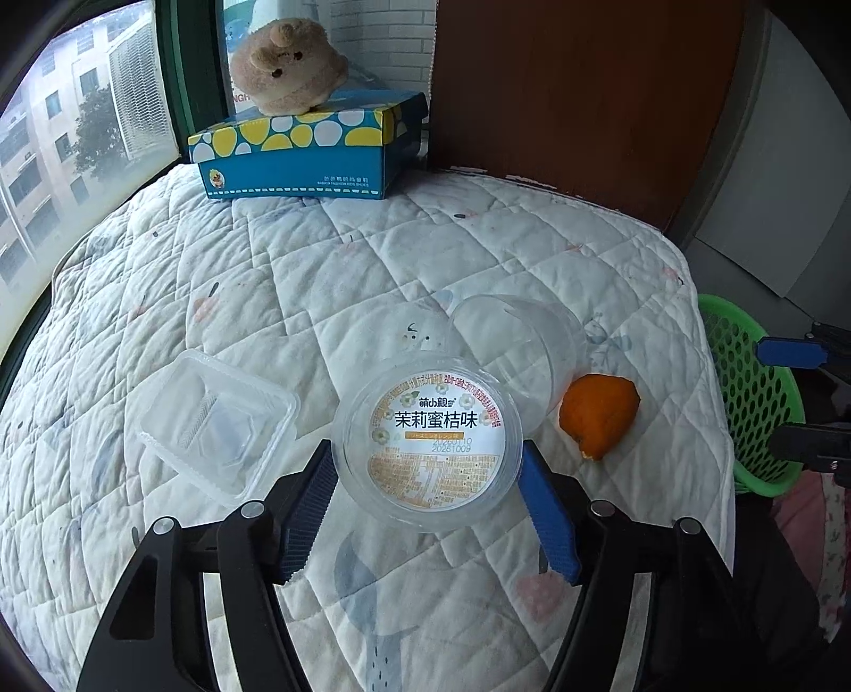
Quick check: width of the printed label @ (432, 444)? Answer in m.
0.05 metres
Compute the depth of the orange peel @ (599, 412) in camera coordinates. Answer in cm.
14 centimetres
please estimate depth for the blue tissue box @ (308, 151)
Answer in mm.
230 millimetres
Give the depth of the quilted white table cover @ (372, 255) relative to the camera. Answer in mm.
228 millimetres
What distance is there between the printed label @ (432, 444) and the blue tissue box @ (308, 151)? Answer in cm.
26 centimetres
